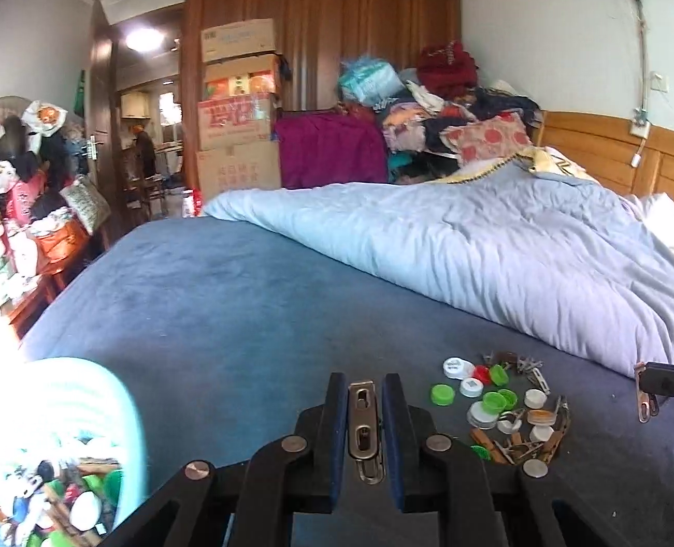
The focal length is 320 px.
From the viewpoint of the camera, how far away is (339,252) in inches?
28.07

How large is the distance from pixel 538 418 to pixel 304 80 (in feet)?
6.765

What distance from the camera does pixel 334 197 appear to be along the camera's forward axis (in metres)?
1.011

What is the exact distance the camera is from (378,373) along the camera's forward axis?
0.403 m

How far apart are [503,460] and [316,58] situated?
7.015ft

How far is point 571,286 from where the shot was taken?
0.405 m

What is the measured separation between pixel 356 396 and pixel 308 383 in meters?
0.302

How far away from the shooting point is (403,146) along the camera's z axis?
1.614 metres

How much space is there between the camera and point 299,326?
50.6 cm

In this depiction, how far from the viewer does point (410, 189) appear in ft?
3.717

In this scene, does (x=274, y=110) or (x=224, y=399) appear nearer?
(x=224, y=399)

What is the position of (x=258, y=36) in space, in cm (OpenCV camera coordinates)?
(-44.4, -127.5, 130.5)

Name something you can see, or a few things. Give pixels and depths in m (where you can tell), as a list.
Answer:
- light blue quilt (492, 259): 0.498 m
- blue bed sheet (238, 306): 0.563 m
- teal basket (51, 466)
- metal clip (366, 428): 0.095 m

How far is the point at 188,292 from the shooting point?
0.615 metres

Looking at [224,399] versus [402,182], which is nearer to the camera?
[224,399]

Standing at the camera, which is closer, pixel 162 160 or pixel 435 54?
pixel 435 54

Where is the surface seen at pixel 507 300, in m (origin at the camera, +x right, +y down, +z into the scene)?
(0.279, 0.041, 0.464)

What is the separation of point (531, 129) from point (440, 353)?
4.753 ft
